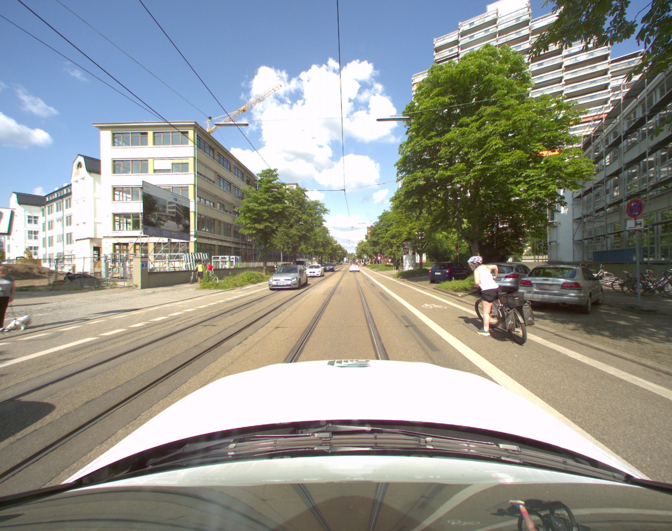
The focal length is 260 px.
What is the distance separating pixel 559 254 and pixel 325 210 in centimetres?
2884

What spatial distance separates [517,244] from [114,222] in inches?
1951

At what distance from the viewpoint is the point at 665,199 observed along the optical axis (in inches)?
520

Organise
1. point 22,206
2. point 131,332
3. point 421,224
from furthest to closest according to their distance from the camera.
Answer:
point 22,206
point 421,224
point 131,332

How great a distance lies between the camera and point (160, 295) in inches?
552

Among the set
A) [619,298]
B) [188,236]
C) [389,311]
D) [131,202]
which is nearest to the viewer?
[389,311]

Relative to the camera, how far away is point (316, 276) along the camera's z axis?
92.9 feet

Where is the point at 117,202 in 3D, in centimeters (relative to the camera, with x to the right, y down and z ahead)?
(-3049, -874, 3755)

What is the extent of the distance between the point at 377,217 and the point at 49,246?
83936 millimetres

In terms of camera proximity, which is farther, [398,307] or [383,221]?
[383,221]

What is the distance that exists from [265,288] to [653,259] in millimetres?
23173

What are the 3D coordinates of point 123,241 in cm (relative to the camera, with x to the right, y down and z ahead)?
(-2978, -340, 3768)

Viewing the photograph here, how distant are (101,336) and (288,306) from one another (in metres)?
4.67

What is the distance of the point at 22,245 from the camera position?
2722 inches

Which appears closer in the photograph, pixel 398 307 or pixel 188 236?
pixel 398 307

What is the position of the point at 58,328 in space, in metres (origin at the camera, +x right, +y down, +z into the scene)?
(-7.21, 1.62, 7.09)

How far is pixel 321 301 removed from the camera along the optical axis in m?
10.1

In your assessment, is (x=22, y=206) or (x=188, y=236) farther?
(x=22, y=206)

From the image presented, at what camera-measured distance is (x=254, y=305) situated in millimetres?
9804

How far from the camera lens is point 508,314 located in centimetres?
531

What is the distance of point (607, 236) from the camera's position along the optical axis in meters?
17.6

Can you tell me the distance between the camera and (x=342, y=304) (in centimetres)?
934

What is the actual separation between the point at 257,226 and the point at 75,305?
14.7 m
